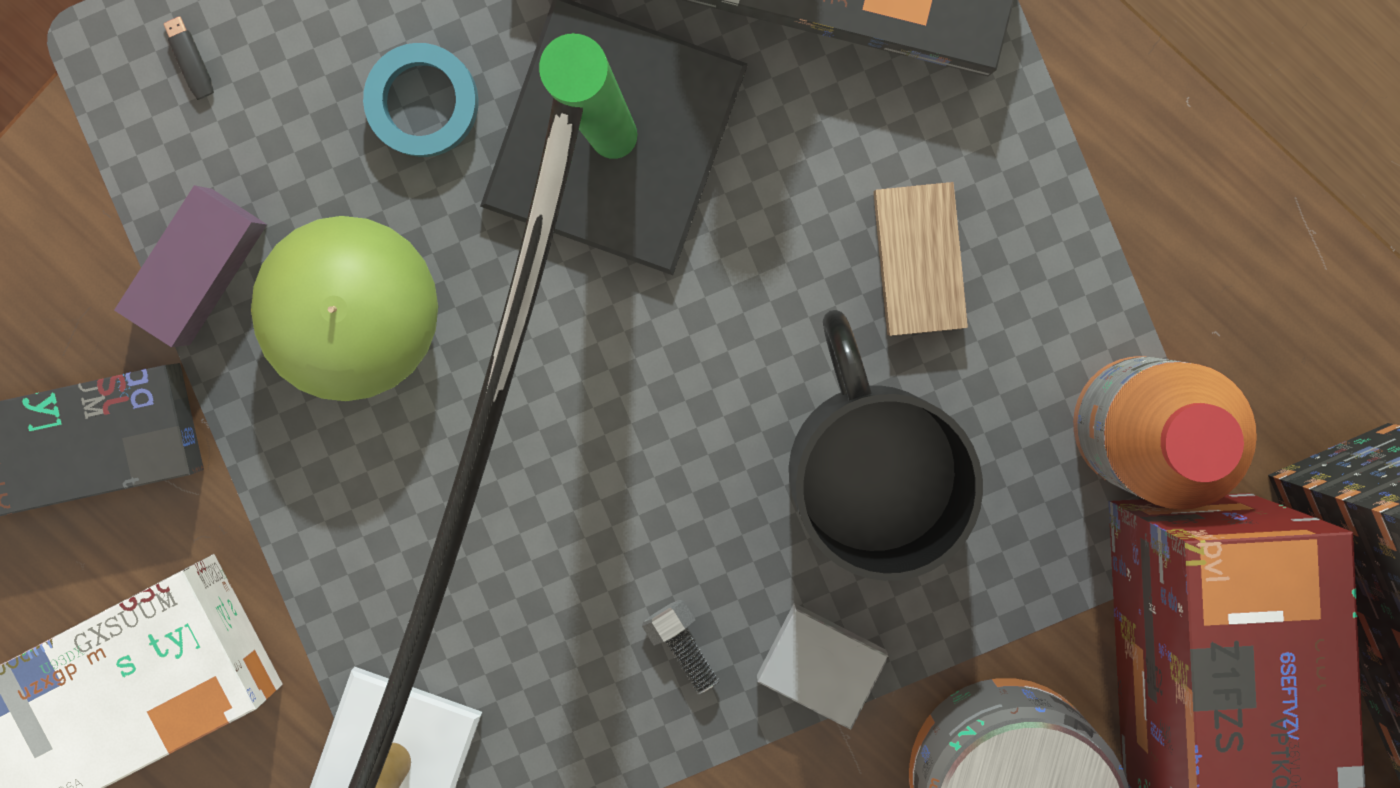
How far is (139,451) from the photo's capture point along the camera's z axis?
48.04 inches

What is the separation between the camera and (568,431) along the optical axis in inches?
49.43

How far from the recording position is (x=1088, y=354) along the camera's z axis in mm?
1254

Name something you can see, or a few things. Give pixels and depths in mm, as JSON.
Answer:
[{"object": "block", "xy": [822, 666], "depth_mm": 1235}]

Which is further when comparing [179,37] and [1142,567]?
[179,37]

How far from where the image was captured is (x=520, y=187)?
4.057 ft

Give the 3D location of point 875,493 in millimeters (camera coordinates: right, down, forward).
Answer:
(77, 44, 1252)

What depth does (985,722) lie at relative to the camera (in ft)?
3.823

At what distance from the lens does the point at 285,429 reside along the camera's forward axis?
1256mm

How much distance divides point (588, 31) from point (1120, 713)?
0.380 m

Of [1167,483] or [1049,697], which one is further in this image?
[1049,697]

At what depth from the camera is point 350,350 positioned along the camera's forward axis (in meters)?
1.185

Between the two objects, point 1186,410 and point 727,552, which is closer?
point 1186,410

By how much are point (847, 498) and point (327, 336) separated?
241 millimetres

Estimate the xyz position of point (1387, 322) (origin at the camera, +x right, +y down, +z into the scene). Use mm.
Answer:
(303, -32, 1253)

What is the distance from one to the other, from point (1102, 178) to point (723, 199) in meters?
0.167

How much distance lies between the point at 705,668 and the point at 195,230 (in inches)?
11.45

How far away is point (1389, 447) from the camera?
118.4 centimetres
